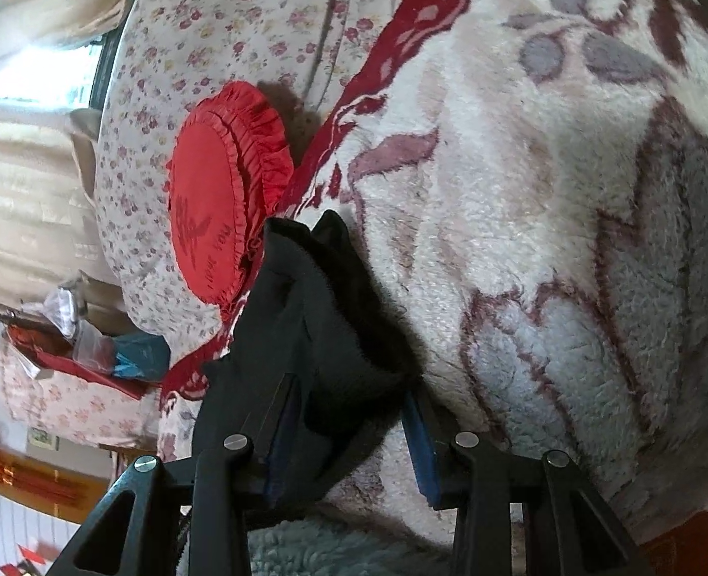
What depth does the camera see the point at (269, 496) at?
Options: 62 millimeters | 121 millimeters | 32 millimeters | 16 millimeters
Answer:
62 millimeters
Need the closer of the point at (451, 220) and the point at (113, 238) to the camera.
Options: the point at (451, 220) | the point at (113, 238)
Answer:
the point at (451, 220)
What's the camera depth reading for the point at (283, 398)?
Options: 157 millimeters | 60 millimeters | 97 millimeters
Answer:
97 millimeters
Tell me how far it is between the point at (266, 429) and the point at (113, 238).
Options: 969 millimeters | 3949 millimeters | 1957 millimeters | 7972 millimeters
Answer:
969 millimeters
